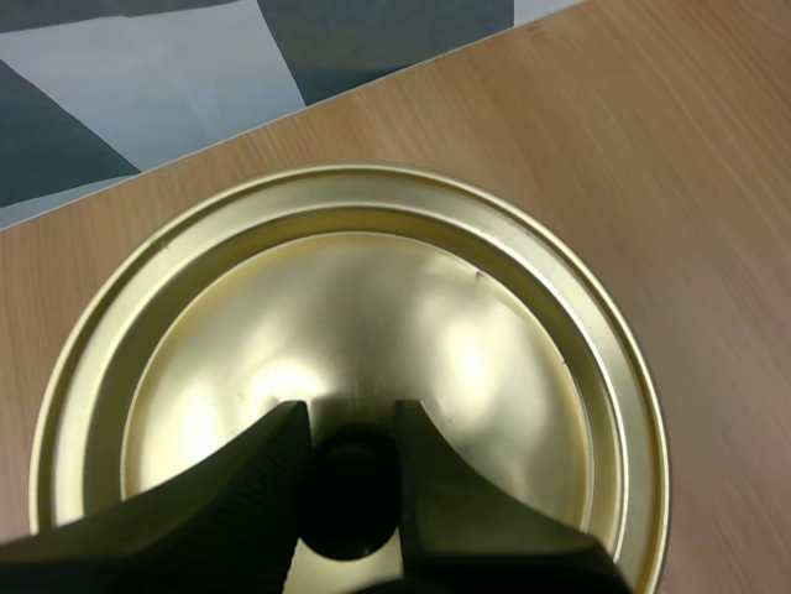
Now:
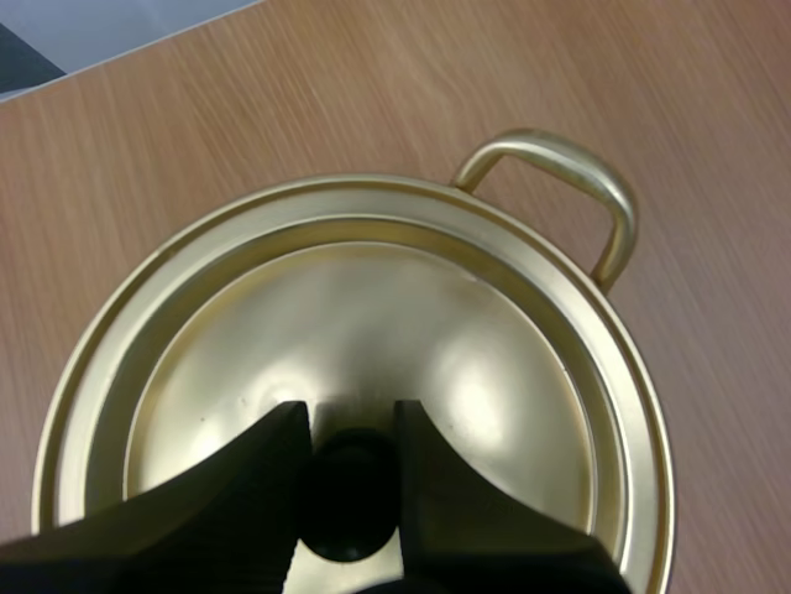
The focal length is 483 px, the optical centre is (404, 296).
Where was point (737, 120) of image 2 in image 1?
[647, 192]
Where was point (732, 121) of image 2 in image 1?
[643, 193]
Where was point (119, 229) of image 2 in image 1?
hidden
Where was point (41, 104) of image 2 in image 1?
[126, 193]
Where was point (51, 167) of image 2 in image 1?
[130, 238]
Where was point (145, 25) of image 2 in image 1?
[202, 133]
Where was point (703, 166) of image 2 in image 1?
[623, 226]
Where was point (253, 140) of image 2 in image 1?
hidden
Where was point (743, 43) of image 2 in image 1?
[648, 137]
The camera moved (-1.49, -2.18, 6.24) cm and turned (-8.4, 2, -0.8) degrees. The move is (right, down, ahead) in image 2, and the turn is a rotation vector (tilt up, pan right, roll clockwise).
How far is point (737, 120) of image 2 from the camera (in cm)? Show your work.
Match in image 1: (647, 192)
Lens distortion: small
With the camera's turn undone = (647, 192) rotated by (8.4, -2, 0.8) degrees = (638, 121)
Parallax in x = 638 - 737 = -99 px
Pixels from centre = 638 - 404 = 234 px
Depth = (focal length * move right - pixels from centre * move ahead) / parallax = (483 * (-1.49) - 234 * 6.24) / (-99) = (-719.67 - 1460.16) / (-99) = -2179.83 / (-99) = 22.0 cm
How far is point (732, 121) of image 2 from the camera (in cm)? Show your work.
Match in image 1: (643, 193)
Lens distortion: small
With the camera's turn undone = (643, 193) rotated by (8.4, -2, 0.8) degrees = (634, 122)
Parallax in x = 634 - 732 = -98 px
Pixels from centre = 634 - 404 = 230 px
Depth = (focal length * move right - pixels from centre * move ahead) / parallax = (483 * (-1.49) - 230 * 6.24) / (-98) = (-719.67 - 1435.2) / (-98) = -2154.87 / (-98) = 22.0 cm
